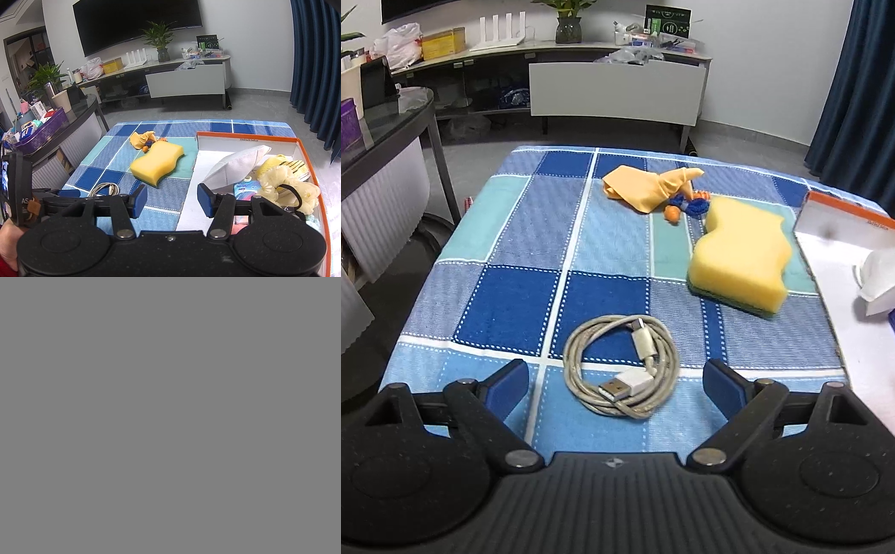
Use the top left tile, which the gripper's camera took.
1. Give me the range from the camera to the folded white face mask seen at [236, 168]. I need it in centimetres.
around 21.9cm
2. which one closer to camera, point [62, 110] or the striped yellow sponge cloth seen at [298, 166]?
the striped yellow sponge cloth seen at [298, 166]
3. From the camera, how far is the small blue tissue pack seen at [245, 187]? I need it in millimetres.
around 224mm
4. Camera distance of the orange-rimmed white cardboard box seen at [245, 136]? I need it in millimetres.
around 299mm
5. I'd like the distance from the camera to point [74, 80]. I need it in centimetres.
around 152.3cm
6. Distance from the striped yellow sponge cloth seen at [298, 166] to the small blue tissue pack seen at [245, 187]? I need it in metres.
around 0.100m
